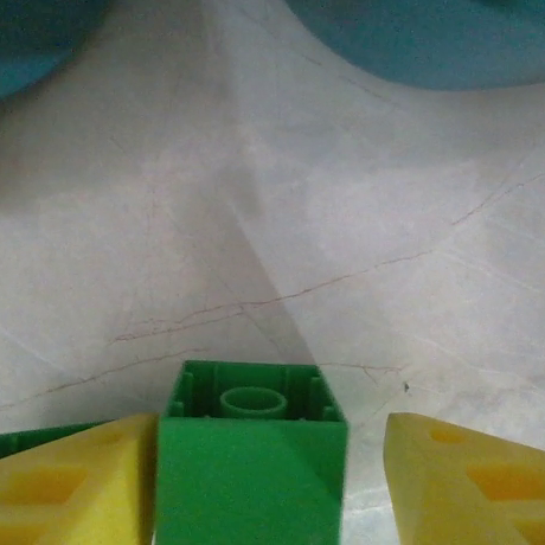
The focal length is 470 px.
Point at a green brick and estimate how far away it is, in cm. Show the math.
Position in the image: (250, 462)
Opposite edges: (158, 451), (345, 459)
Size in pixels = sqrt((345 - 158)^2 + (459 - 451)^2) = 187 px
True size: about 3.1 cm
Depth = focal length * true size / size in pixels = 470 * 3.1 / 187 = 7.8 cm
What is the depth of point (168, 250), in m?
0.103
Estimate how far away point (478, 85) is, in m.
0.088
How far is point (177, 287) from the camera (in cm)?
10.4
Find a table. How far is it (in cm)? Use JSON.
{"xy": [396, 250], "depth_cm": 10.7}
